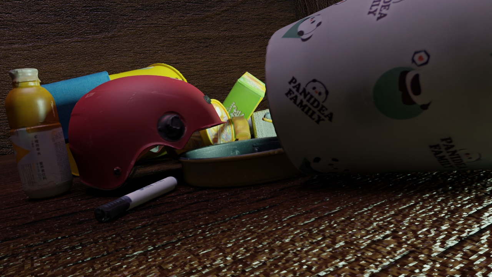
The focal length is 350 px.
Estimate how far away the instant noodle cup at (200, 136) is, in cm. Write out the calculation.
Edges: (165, 148), (234, 130)
Physical size ≈ 14.7 cm
Size in pixels = √((234 − 165)² + (148 − 130)²) = 71 px
Depth = focal length × physical size / size in pixels = 350 × 14.7 / 71 = 72.5 cm
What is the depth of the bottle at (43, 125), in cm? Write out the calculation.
Edges: (21, 68), (50, 196)
Physical size ≈ 19.5 cm
Size in pixels = √((50 − 21)² + (196 − 68)²) = 131 px
Depth = focal length × physical size / size in pixels = 350 × 19.5 / 131 = 52.1 cm
